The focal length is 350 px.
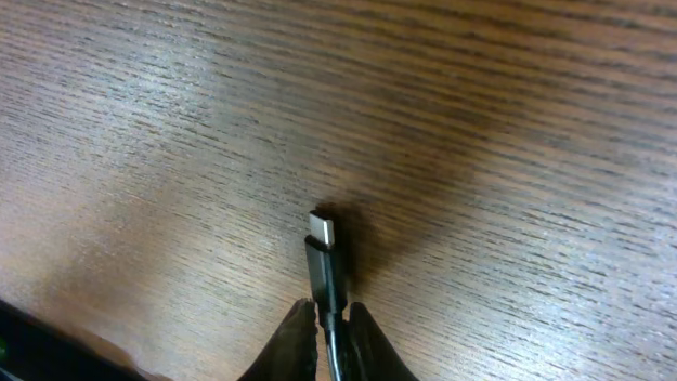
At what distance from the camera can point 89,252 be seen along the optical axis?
5.91 inches

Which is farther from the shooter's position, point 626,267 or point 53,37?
point 53,37

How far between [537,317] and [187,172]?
96 mm

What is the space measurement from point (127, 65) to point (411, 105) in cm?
7.0

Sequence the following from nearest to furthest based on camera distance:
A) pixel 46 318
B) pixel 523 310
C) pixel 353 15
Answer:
pixel 353 15, pixel 523 310, pixel 46 318

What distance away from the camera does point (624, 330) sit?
7.5cm

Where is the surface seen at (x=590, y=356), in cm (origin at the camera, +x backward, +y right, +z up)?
(-8.1, 5.8, -3.8)

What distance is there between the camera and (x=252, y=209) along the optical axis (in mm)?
96

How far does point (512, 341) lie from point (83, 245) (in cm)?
16.5

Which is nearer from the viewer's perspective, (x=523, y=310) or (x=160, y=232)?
(x=523, y=310)

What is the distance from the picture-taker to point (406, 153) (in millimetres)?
71

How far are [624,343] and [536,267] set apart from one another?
2.6cm

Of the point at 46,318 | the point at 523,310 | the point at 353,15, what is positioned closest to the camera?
the point at 353,15

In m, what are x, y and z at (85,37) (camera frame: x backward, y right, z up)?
(-0.085, -0.063, 0.038)

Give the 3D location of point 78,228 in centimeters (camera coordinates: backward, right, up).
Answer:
(-14.2, -10.7, -1.6)

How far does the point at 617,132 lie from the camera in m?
0.056

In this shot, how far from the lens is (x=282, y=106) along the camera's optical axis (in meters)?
0.076

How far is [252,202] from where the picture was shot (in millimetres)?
95

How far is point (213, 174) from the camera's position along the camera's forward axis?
95 millimetres

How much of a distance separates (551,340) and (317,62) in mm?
82

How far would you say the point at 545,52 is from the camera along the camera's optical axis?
2.10 inches

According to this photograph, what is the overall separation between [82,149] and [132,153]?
2.3cm
